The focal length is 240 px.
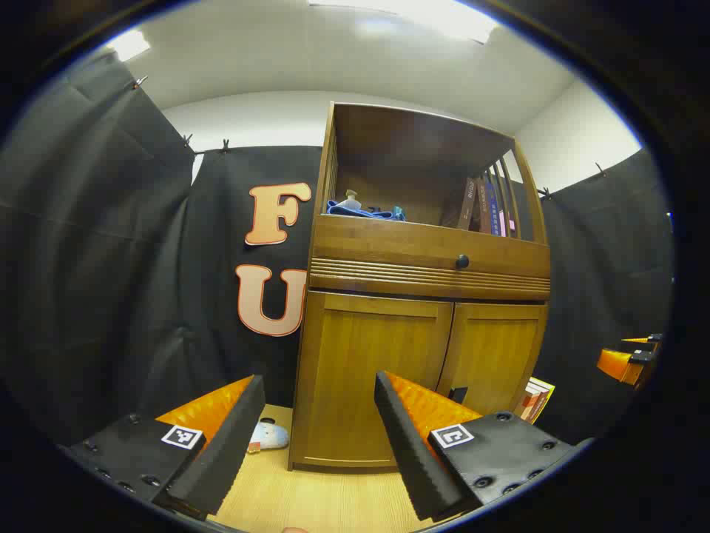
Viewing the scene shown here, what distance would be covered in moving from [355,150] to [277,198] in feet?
1.386

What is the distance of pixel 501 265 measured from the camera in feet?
1.452

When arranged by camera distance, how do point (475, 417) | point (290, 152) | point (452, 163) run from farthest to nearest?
point (290, 152) → point (452, 163) → point (475, 417)

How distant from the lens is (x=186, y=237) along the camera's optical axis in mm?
840

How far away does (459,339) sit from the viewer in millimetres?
425

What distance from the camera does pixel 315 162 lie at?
1.047 metres

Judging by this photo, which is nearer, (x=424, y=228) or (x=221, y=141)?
(x=424, y=228)

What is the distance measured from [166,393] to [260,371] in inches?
17.88

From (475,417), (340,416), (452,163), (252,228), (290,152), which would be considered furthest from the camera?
(290,152)

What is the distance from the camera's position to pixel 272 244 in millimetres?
918

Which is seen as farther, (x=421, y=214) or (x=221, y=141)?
(x=221, y=141)

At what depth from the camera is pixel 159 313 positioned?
2.209ft

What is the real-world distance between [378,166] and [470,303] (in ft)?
2.274

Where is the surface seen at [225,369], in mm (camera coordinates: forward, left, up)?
(862, 569, -539)

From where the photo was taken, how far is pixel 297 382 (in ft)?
1.298

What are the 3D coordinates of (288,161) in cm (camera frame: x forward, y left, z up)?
(103.0, 30.8, 59.1)

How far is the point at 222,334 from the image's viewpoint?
87.4cm

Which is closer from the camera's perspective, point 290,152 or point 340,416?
point 340,416

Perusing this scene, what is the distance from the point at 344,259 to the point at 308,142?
1.044m

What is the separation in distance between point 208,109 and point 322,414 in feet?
6.633

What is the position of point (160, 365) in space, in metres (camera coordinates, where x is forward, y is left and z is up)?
(0.625, 0.754, -0.455)

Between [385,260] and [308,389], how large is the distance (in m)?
0.316

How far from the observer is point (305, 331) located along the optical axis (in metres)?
0.408
